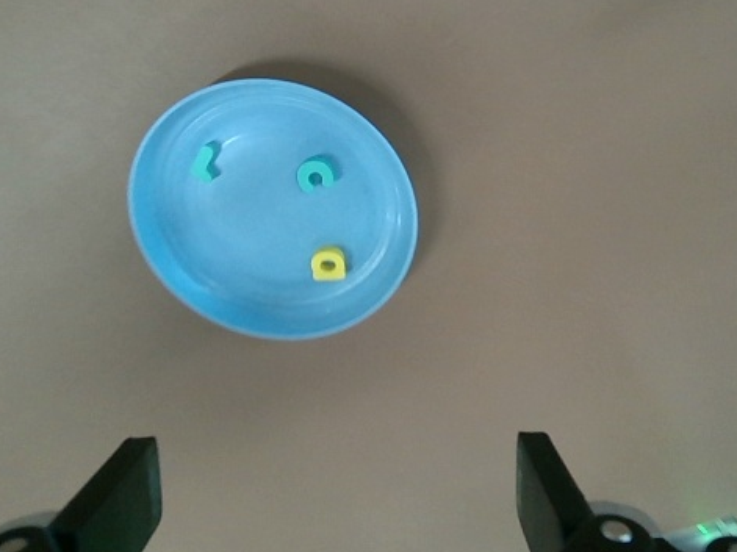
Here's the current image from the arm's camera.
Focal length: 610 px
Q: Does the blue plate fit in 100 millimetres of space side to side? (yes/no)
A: No
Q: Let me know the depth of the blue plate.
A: 420 millimetres
